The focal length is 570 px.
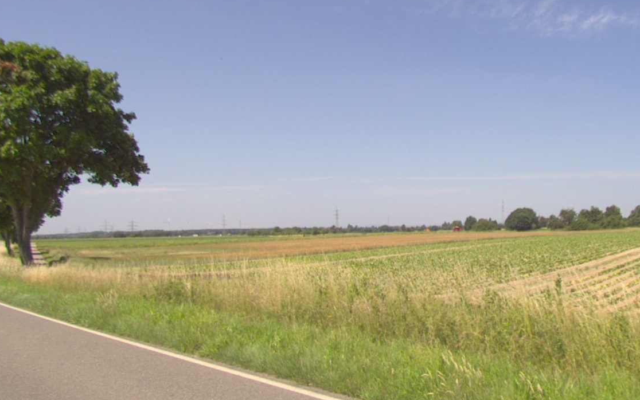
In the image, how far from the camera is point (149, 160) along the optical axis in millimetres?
29491

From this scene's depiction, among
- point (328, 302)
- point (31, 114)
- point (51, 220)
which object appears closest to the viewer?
point (328, 302)

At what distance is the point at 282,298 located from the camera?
9.45 metres

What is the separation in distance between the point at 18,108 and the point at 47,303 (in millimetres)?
14213

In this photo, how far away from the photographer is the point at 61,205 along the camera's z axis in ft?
104

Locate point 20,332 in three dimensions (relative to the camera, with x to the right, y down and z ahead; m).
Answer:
(-4.97, 2.18, 10.05)

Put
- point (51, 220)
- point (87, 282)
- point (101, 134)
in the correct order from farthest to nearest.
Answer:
point (51, 220), point (101, 134), point (87, 282)

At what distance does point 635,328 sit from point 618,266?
33.9 metres

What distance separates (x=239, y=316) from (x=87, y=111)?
19660 millimetres

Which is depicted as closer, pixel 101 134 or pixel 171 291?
pixel 171 291

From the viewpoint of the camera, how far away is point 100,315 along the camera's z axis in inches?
420

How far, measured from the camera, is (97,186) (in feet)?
108

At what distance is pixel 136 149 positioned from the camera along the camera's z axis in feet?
102

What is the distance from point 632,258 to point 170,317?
41461 mm

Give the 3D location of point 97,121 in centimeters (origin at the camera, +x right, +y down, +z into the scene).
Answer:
(-1004, -343, 2752)

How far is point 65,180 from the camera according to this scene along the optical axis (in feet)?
94.7

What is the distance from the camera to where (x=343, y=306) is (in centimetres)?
839

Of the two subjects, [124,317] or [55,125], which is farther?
[55,125]

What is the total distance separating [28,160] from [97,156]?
2700mm

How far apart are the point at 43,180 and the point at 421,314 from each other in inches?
1143

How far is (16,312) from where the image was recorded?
1344 cm

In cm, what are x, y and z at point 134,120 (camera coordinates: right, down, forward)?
(-902, -377, 2959)

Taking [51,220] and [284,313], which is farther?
[51,220]
